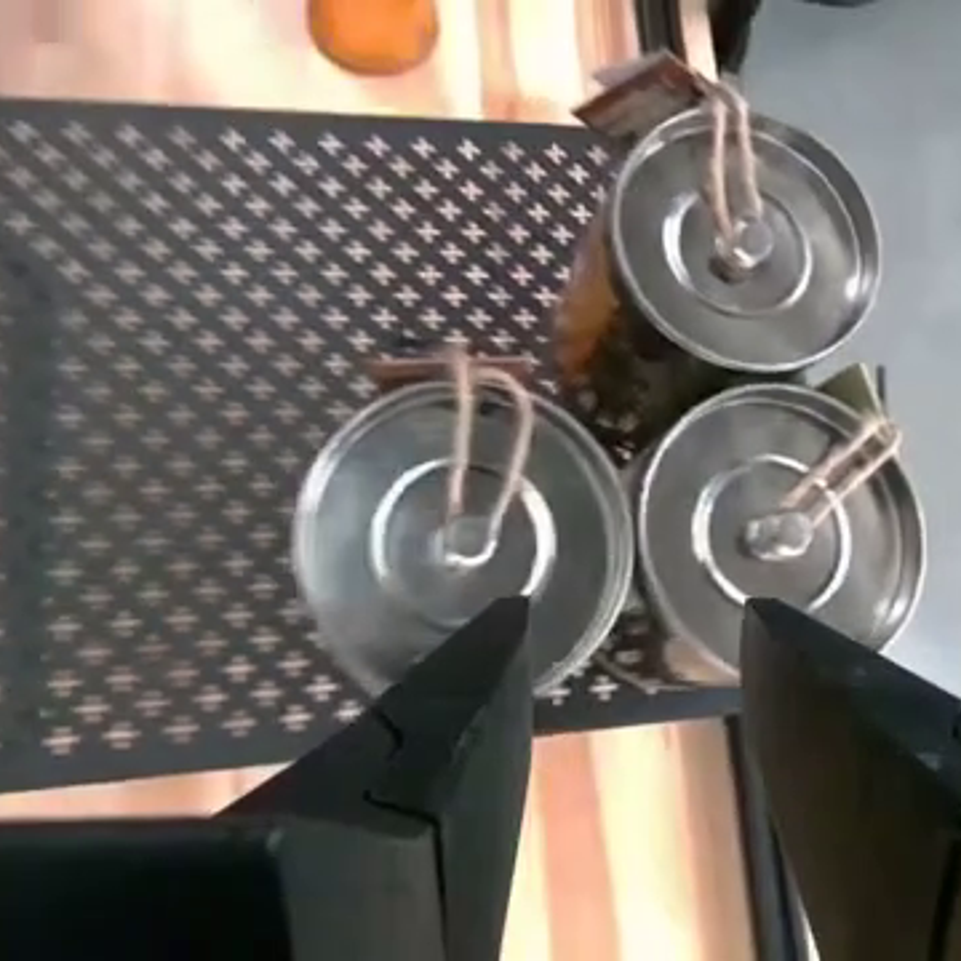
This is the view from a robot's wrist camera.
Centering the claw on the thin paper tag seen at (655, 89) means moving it 13 mm right and 74 mm up.
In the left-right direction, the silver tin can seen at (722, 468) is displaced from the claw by 26 mm right.
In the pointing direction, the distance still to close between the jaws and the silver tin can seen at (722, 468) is 100 mm.
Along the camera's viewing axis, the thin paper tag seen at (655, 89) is 239 mm out.
